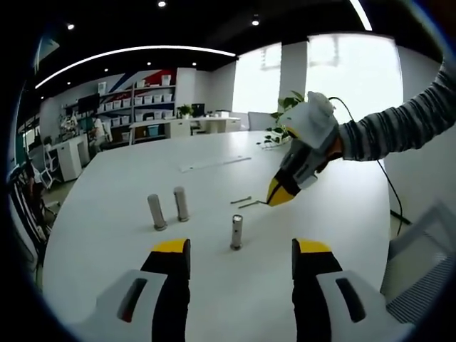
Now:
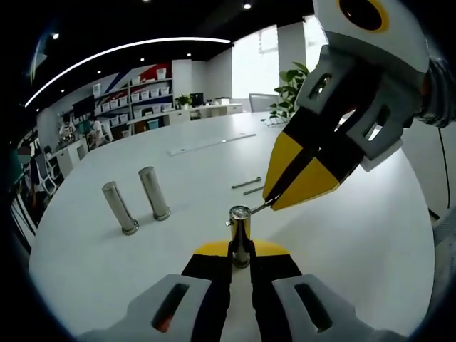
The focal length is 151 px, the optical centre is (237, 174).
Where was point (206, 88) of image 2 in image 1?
[207, 99]
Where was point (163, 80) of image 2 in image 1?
[167, 87]
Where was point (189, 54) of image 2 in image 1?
[194, 63]
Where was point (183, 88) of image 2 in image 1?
[186, 97]
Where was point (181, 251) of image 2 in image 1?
[199, 240]
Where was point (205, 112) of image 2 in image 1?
[204, 123]
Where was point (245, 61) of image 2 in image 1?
[248, 76]
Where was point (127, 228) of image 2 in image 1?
[159, 226]
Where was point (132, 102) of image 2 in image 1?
[134, 105]
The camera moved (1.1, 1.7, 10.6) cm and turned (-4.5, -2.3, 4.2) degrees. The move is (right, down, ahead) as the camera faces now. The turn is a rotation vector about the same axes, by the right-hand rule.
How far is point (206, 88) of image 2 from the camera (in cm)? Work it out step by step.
Match in image 1: (207, 99)
Lens distortion: too large to triangulate
Estimated depth ≈ 501.7 cm
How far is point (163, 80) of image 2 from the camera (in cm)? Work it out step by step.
Match in image 1: (167, 87)
Lens distortion: too large to triangulate
Estimated depth ≈ 390.7 cm
